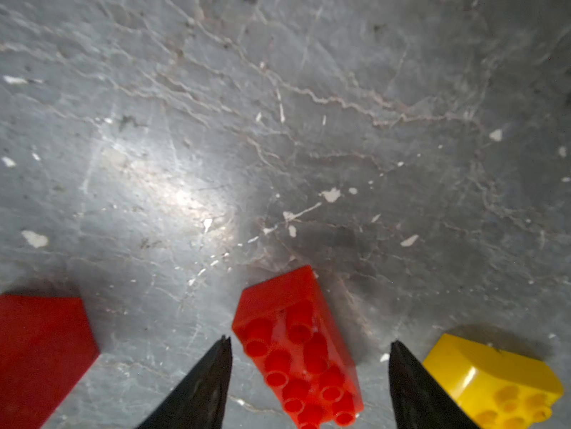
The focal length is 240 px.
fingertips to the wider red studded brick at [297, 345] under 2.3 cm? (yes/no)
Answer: yes
